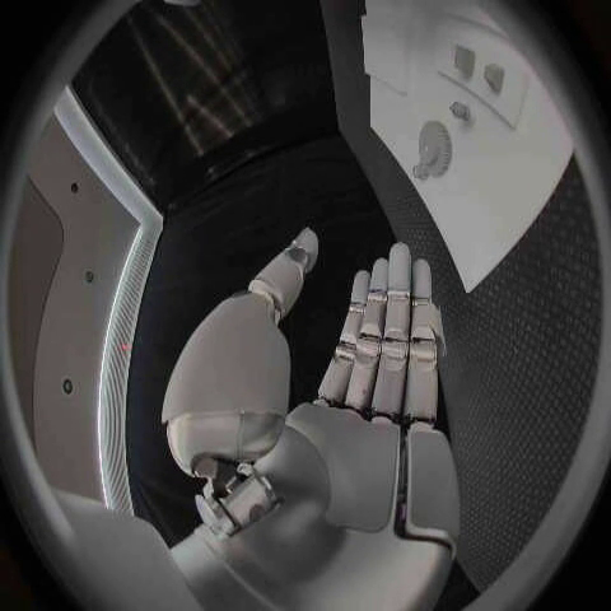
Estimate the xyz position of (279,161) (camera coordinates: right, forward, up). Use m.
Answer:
(-0.242, 1.260, 0.994)

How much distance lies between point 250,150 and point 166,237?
1157 mm

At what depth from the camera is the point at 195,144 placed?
3.573 feet

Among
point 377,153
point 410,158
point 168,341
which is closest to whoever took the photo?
point 410,158

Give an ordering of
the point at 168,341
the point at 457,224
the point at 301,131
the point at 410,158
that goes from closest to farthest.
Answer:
the point at 457,224 → the point at 410,158 → the point at 168,341 → the point at 301,131

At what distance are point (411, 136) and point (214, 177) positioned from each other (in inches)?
72.95

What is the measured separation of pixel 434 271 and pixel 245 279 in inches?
34.37

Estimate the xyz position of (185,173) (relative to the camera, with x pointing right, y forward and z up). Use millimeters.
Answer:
(-1247, 1292, 1084)

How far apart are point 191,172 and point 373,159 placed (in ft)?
5.935

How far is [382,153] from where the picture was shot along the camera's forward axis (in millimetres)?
315

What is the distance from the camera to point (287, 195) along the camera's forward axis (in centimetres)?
106.5

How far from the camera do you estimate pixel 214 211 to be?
126.4cm

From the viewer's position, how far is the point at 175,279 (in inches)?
44.38

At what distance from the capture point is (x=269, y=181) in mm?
1184

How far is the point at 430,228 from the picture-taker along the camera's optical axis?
233 mm

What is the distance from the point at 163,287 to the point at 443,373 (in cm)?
174.5

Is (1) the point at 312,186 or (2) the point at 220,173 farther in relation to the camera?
(2) the point at 220,173

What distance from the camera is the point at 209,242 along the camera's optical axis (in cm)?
113.1

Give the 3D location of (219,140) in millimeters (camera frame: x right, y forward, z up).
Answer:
(-770, 1122, 1162)

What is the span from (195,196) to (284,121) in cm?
115.8

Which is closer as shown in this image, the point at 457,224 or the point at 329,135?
the point at 457,224

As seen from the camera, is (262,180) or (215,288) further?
(262,180)

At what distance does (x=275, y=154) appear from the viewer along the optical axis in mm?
1319
